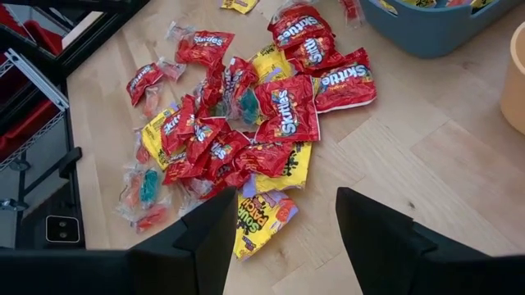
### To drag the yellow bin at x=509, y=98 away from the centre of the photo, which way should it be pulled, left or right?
Right

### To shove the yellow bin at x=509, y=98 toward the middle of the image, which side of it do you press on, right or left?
Right

